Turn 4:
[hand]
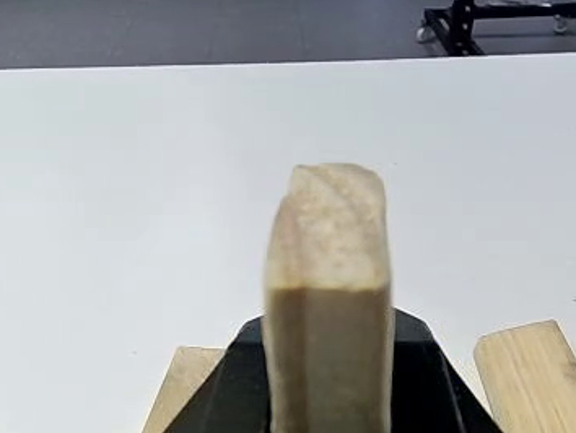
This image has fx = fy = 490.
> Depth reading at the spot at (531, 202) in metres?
0.311 m, roughly.
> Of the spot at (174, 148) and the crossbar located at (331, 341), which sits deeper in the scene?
The spot at (174, 148) is further.
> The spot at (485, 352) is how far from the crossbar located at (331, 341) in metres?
Roughly 0.176 m.
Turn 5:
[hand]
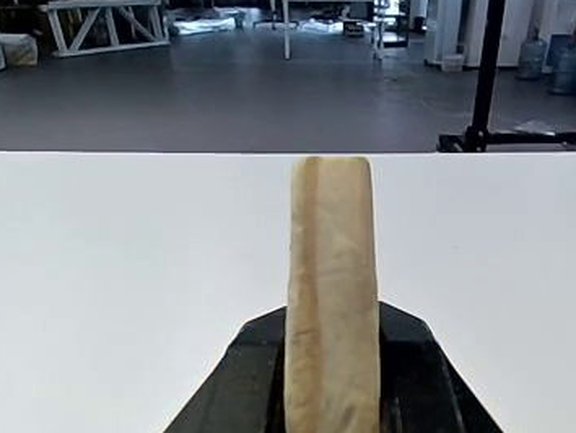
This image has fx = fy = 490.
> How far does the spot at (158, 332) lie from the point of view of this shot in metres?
Around 0.232 m.
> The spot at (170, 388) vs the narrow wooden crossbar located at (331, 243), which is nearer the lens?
That would be the narrow wooden crossbar located at (331, 243).
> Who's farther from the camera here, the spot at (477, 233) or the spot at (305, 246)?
The spot at (477, 233) is further away.
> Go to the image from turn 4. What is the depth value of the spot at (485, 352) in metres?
Close to 0.198 m.
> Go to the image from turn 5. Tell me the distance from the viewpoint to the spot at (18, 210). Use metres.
That's 0.369 m.
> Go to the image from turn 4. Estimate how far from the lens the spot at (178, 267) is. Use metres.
The depth is 0.285 m.
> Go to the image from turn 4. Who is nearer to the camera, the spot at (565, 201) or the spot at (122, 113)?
That would be the spot at (565, 201).
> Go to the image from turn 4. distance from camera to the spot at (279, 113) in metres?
Approximately 0.433 m.
